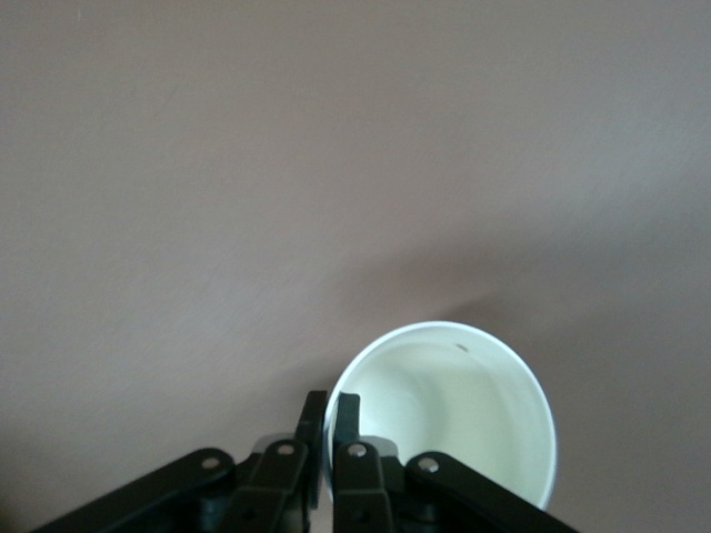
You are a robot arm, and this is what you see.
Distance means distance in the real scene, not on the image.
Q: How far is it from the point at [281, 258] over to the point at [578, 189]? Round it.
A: 0.16 m
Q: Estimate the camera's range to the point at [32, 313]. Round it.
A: 0.23 m
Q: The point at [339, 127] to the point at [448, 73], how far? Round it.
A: 0.07 m
